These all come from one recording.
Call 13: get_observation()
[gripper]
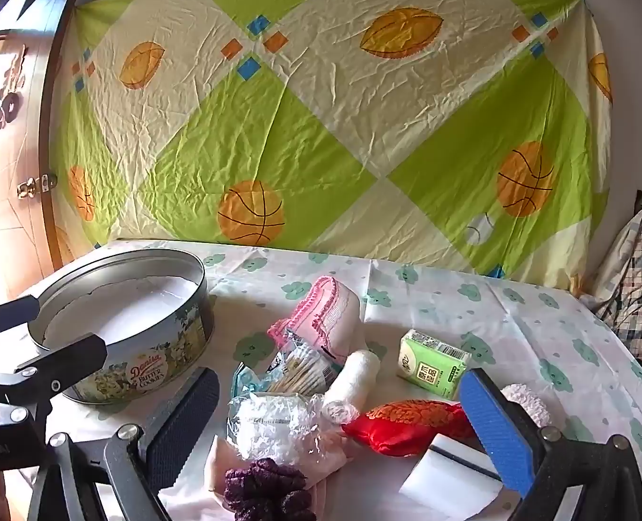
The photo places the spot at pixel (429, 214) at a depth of 53.4 centimeters.
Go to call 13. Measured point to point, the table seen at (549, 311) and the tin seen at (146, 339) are 60.7 centimeters apart.
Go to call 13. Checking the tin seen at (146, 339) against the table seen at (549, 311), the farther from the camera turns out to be the table.
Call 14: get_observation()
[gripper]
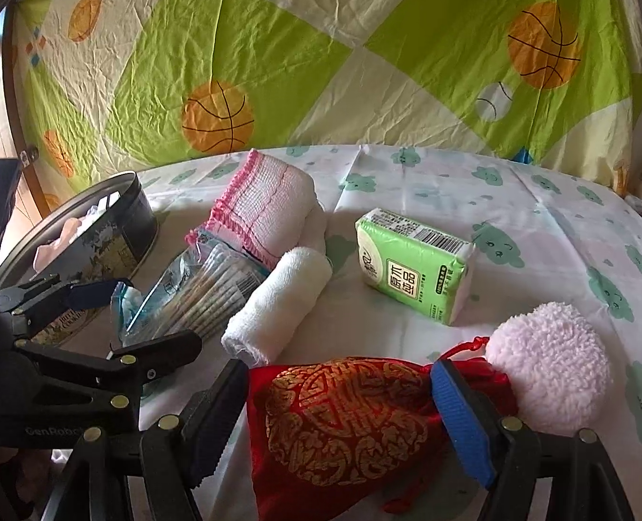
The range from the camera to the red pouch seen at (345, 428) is 8.7 centimeters.
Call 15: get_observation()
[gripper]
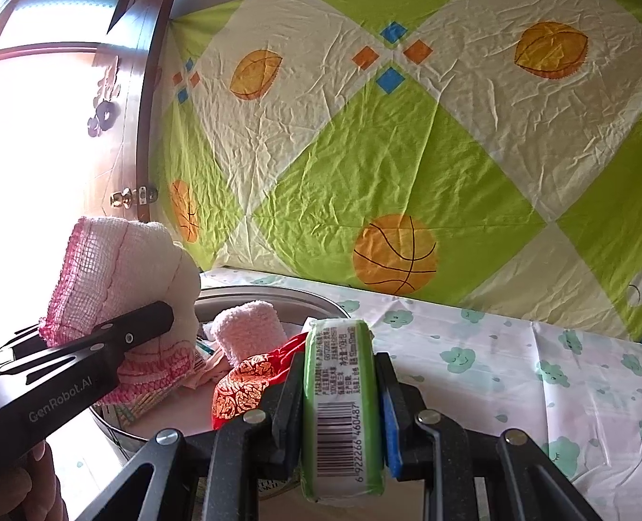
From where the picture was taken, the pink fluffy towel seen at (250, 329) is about 27.1 centimeters away.
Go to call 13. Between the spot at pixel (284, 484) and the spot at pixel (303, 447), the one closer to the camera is the spot at pixel (284, 484).
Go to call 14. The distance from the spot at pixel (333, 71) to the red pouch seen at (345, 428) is 44.8 centimeters.
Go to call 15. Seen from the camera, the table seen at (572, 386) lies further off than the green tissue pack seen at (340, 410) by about 13.1 centimeters.
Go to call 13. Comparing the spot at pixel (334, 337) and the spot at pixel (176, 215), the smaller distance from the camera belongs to the spot at pixel (334, 337).
